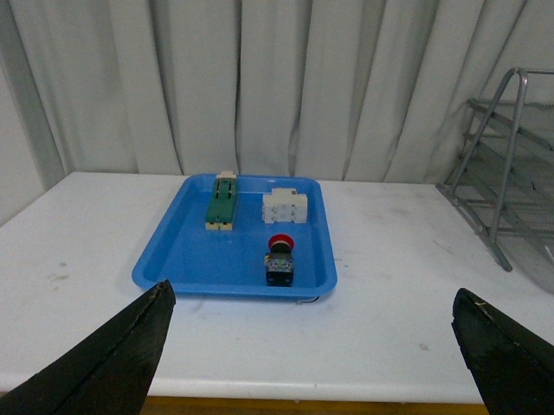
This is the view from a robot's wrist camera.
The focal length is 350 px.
How far to go forward till I'm level with the blue tray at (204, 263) in inches? Just the number. 12.7
Is it a move to the right to line the TCP up with the blue tray? Reply YES or NO. NO.
